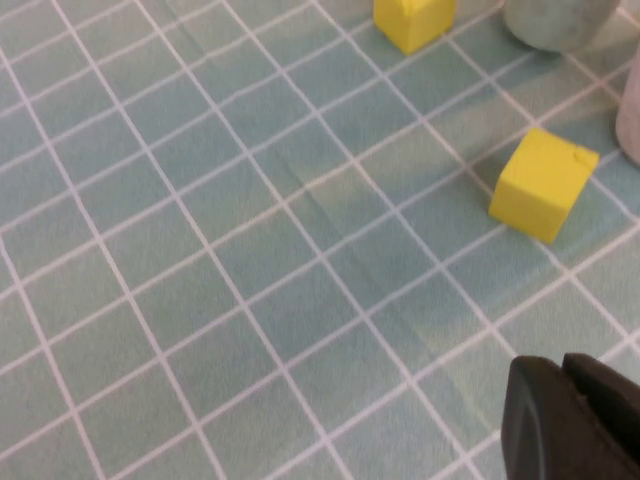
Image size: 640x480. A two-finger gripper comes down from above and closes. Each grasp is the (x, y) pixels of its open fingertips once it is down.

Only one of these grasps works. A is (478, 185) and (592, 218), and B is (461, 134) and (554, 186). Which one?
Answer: A

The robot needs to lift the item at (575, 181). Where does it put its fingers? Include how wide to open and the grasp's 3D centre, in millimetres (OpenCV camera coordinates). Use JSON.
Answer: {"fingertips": [[485, 172], [591, 222]], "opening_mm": 58, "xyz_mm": [110, -26, 314]}

